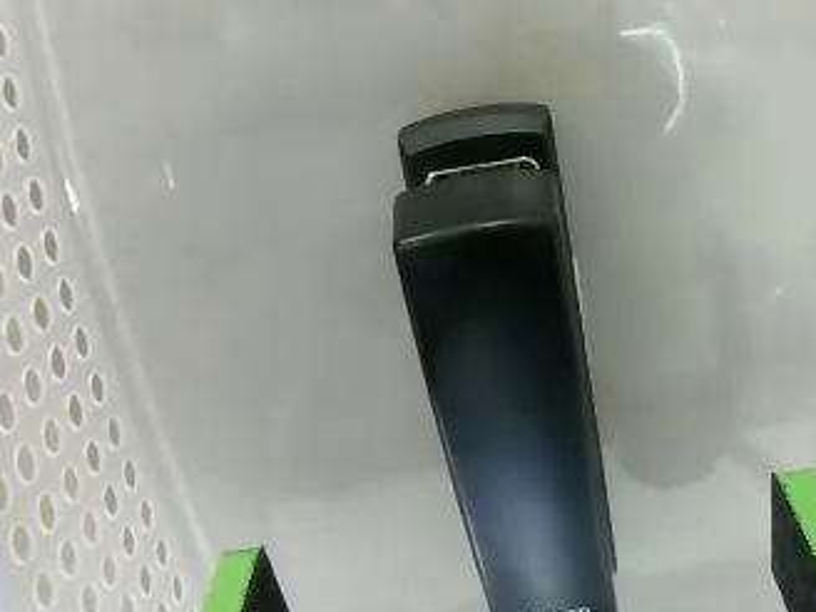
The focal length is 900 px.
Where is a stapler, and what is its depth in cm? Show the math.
Location: (503, 404)
Edge pixels: (430, 389), (585, 366)
Span in the image = √((585 − 430)² + (389 − 366)²) = 157 px
Actual span ≈ 2.8 cm
Depth = focal length × actual span ÷ span in the image = 900 × 2.8 ÷ 157 = 16.1 cm
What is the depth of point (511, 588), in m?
0.182
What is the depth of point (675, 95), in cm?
18.8
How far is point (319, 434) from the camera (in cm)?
21.5
